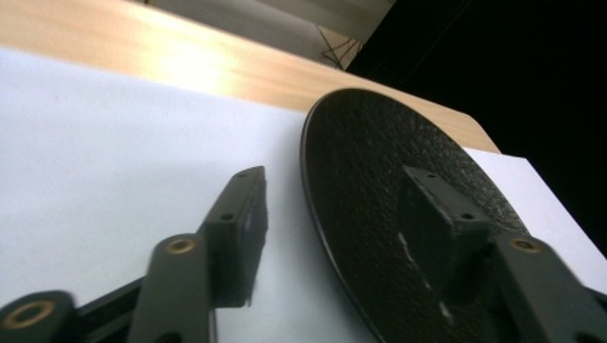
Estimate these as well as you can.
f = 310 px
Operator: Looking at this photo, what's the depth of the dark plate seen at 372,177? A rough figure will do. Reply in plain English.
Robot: The picture puts the dark plate seen at 372,177 at a depth of 189 millimeters.
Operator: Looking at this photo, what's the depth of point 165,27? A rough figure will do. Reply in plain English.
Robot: The picture puts point 165,27 at a depth of 217 millimeters.
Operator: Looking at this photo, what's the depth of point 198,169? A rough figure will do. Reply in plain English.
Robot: The picture puts point 198,169 at a depth of 136 millimeters.
